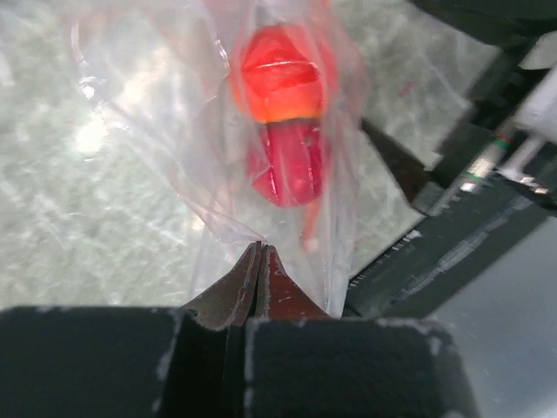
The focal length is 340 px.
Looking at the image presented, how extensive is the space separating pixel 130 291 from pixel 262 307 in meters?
0.323

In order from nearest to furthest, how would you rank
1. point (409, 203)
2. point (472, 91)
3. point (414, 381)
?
point (414, 381)
point (409, 203)
point (472, 91)

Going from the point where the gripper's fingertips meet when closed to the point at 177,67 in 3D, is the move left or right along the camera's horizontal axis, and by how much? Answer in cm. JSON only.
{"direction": "left", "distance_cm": 7.7}

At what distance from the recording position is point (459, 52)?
1.023 ft

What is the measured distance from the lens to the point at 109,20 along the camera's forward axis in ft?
0.850

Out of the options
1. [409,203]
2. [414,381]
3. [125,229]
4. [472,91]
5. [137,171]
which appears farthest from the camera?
[125,229]

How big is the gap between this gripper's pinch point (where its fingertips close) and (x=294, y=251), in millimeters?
218

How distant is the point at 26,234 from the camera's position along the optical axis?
1.041 feet

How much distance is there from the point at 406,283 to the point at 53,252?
0.387m

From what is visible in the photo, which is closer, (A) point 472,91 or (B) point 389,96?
(A) point 472,91

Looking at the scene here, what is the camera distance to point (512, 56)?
0.735 feet

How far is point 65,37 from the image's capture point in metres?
0.259

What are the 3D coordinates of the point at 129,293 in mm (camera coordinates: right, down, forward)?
(-158, 87, 361)

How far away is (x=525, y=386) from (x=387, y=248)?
15.54 inches

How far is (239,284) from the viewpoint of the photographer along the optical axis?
0.097 m

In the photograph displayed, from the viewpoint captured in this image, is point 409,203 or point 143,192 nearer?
point 409,203

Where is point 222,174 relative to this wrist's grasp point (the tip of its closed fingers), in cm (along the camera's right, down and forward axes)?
(-4.6, -5.2, 17.5)

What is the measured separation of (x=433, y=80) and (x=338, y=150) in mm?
109

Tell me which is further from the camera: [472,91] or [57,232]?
[57,232]

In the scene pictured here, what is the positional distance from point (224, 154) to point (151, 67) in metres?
0.094

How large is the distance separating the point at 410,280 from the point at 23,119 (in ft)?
1.397

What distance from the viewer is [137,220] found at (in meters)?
0.329

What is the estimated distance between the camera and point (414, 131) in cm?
33.7

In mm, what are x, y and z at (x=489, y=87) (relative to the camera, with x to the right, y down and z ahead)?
(144, -84, 229)

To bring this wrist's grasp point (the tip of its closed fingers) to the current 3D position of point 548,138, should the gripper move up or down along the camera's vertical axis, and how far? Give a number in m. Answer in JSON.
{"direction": "up", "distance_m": 0.048}

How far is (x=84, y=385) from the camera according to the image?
2.9 centimetres

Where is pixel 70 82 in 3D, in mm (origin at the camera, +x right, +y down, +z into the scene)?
(-167, -104, 272)
